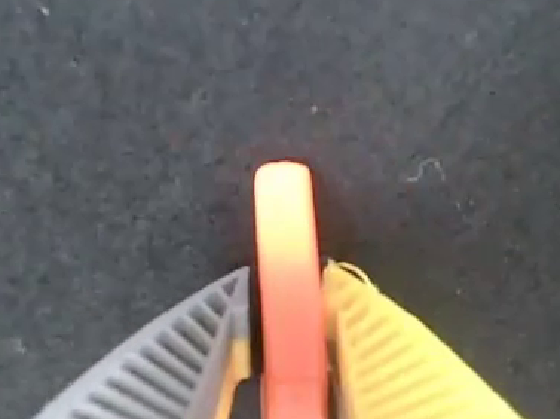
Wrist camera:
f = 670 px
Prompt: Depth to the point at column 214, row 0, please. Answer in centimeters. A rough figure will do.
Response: The camera is 10 cm from the point at column 214, row 0.

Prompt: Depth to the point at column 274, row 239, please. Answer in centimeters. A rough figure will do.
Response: The camera is 11 cm from the point at column 274, row 239.

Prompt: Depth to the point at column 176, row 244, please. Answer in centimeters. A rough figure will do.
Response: The camera is 12 cm from the point at column 176, row 244.

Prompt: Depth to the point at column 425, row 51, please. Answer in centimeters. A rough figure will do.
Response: The camera is 11 cm from the point at column 425, row 51.

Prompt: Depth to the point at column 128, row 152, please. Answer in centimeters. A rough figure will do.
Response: The camera is 11 cm from the point at column 128, row 152.

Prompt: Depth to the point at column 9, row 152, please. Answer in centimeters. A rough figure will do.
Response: The camera is 11 cm from the point at column 9, row 152.

